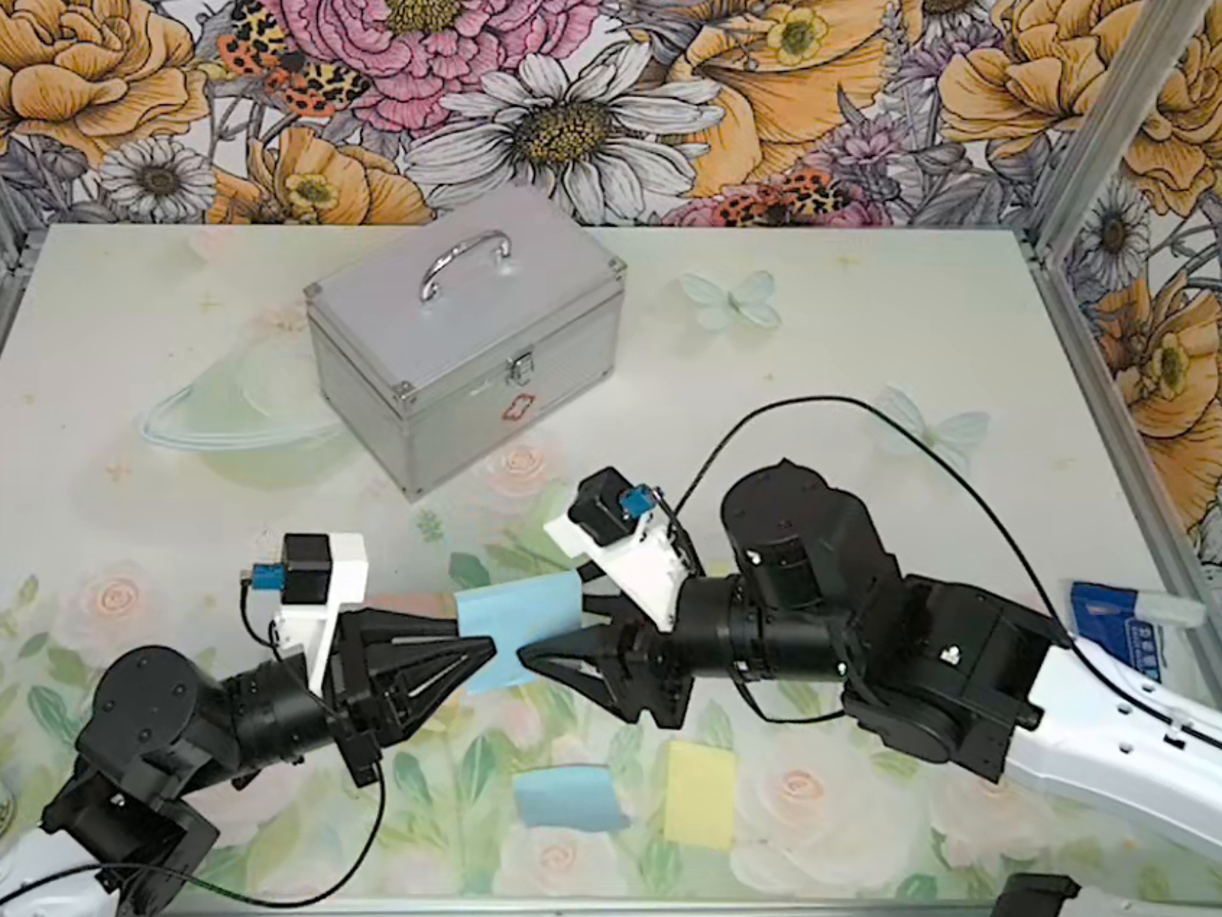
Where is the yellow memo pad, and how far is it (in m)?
(702, 804), 0.851 m
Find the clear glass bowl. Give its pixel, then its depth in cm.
(268, 418), 108.0 cm
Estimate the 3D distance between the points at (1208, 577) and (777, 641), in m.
0.676
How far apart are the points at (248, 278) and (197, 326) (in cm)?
8.1
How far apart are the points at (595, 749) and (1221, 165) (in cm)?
76.9
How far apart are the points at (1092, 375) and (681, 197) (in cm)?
47.7
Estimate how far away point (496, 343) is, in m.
0.944
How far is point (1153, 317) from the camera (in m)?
1.106
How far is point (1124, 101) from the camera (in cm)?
112.2
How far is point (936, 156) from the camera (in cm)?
120.9
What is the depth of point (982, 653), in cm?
52.9
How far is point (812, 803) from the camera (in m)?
0.853
